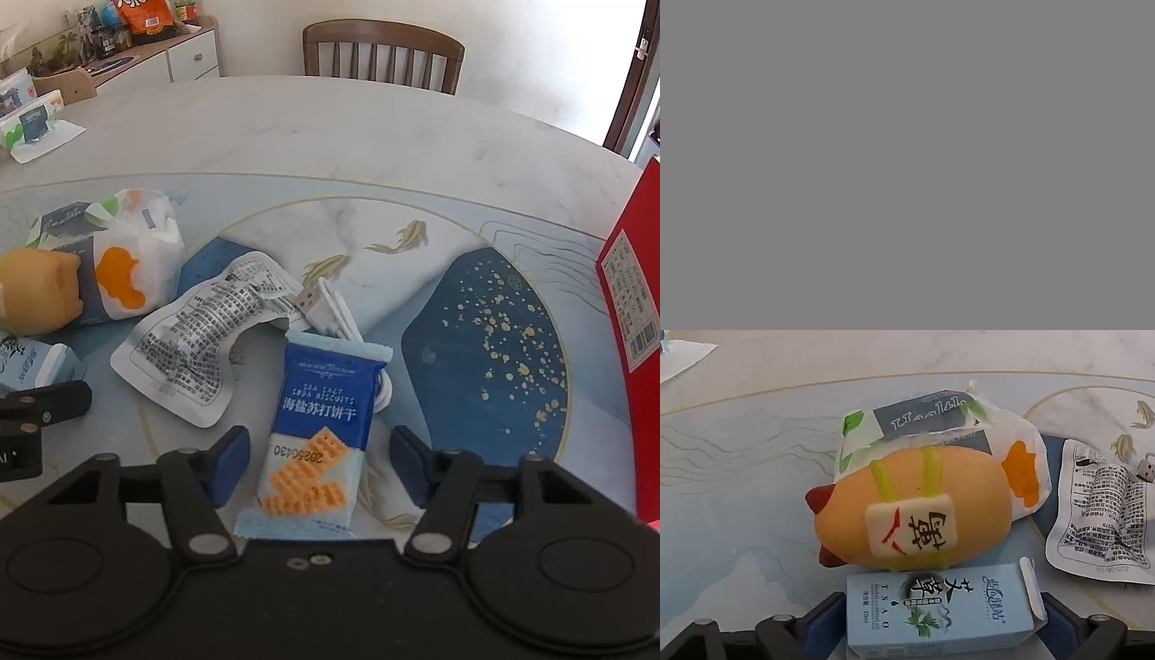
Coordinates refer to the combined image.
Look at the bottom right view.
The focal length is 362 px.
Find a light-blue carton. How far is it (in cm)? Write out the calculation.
Location: (940, 615)
Edges: (847, 619), (1041, 600)
Apparent size = sqrt((1041 - 847)**2 + (619 - 600)**2) = 195 px
Physical size ~ 7.1 cm
Depth = focal length * physical size / apparent size = 362 * 7.1 / 195 = 13.2 cm
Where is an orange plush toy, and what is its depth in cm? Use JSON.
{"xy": [916, 514], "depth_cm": 11.8}
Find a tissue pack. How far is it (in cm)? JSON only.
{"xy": [940, 432], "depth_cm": 16.2}
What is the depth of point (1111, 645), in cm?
7.9
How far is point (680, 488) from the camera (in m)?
0.208
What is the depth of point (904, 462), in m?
0.128
